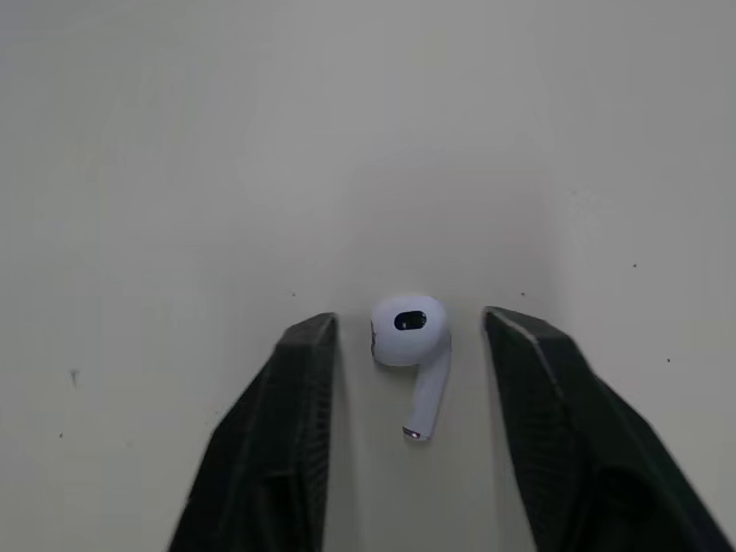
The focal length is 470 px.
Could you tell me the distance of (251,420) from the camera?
0.218ft

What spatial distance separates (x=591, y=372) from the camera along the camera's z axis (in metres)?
0.07

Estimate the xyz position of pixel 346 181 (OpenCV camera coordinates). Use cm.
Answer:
(-0.5, -2.2, 10.8)

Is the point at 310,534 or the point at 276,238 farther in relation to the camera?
the point at 276,238

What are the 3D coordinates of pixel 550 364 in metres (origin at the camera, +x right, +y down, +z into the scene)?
(0.028, 0.013, 0.070)

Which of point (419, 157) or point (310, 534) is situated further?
point (419, 157)

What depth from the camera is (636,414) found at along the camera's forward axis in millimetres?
65

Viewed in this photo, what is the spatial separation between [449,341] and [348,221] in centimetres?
3.6

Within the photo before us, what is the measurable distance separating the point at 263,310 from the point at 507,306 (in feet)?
0.18

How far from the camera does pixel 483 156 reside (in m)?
0.11

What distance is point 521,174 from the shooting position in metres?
0.11

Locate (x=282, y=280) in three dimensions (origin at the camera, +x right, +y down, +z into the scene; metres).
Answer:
(-0.020, 0.001, 0.108)

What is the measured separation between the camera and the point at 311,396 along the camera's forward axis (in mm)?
71

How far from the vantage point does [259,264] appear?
10.8 cm

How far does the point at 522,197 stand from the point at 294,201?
0.175ft

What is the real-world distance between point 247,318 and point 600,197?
88 mm

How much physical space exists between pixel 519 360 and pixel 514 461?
0.064ft

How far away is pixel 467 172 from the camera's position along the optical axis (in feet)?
0.36

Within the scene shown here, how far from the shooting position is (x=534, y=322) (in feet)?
0.29
